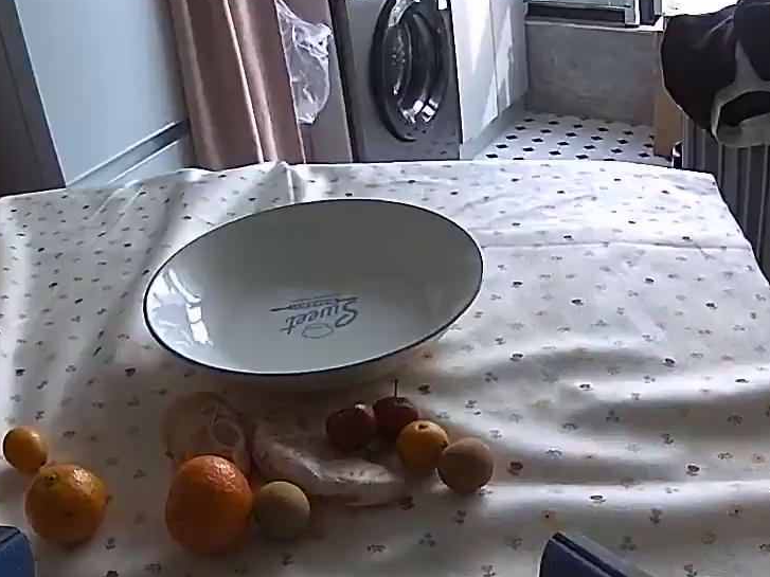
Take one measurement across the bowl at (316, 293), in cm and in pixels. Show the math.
Real size: about 20.0 cm
Opposite edges: (144, 312), (481, 278)
Size in pixels = sqrt((481 - 144)^2 + (312 - 278)^2) = 339 px
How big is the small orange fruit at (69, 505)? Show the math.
Real size: about 3.8 cm
Opposite edges: (27, 489), (101, 518)
Size in pixels = sqrt((101 - 27)^2 + (518 - 489)^2) = 79 px
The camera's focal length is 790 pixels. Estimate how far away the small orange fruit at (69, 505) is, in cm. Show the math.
Depth = focal length * real size / size in pixels = 790 * 3.8 / 79 = 38.0 cm
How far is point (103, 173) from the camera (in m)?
1.311
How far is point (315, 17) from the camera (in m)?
1.745
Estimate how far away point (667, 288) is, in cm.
46.6
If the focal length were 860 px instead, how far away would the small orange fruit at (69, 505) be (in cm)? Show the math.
Depth = focal length * real size / size in pixels = 860 * 3.8 / 79 = 41.4 cm
